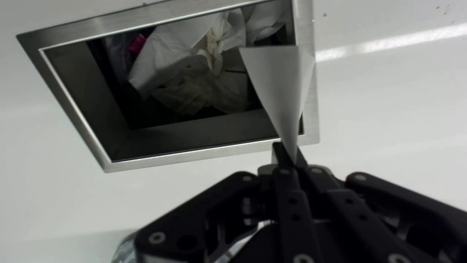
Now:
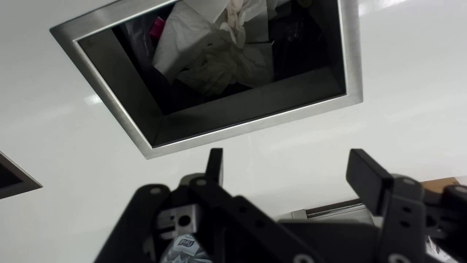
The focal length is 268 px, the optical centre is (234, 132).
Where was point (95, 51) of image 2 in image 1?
[63, 62]
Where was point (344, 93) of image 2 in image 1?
[302, 133]
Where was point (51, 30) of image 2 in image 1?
[18, 36]
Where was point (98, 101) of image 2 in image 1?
[59, 109]
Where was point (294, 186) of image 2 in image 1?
hidden
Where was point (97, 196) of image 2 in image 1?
[48, 205]
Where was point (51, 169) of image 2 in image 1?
[1, 172]
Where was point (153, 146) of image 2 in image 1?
[113, 160]
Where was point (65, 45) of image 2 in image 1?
[31, 53]
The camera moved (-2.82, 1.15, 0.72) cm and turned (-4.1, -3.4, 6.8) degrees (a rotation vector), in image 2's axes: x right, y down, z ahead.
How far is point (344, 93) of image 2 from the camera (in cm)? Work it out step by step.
In image 1: (302, 133)
Lens distortion: small
Corrected for the turn = (302, 133) rotated by (4.1, 3.4, -6.8) degrees = (318, 104)
Shift in x = 318 - 344 = -26 px
Pixels from centre = 318 - 234 = 84 px
Depth = (focal length × move right - pixels from centre × move ahead) / shift = (268 × (-2.82) - 84 × 0.72) / (-26) = (-755.76 - 60.48) / (-26) = -816.24 / (-26) = 31.4 cm
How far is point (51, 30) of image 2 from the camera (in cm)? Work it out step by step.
In image 1: (18, 36)
Lens distortion: small
Corrected for the turn = (18, 36) rotated by (4.1, 3.4, -6.8) degrees = (28, 44)
Shift in x = 28 - 51 = -23 px
Pixels from centre = 28 - 234 = -206 px
Depth = (focal length × move right - pixels from centre × move ahead) / shift = (268 × (-2.82) - (-206) × 0.72) / (-23) = (-755.76 - (-148.32)) / (-23) = -607.44 / (-23) = 26.4 cm
